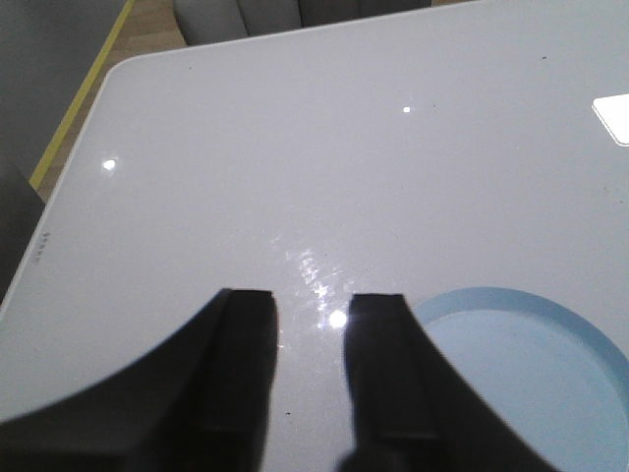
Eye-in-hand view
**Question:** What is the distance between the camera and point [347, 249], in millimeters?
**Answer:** 464 mm

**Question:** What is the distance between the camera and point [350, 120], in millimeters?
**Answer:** 600 mm

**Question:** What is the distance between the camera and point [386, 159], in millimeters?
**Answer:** 540 mm

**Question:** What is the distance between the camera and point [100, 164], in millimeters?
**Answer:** 621 mm

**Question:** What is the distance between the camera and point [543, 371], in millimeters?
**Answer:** 359 mm

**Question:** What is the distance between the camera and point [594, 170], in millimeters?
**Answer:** 480 mm

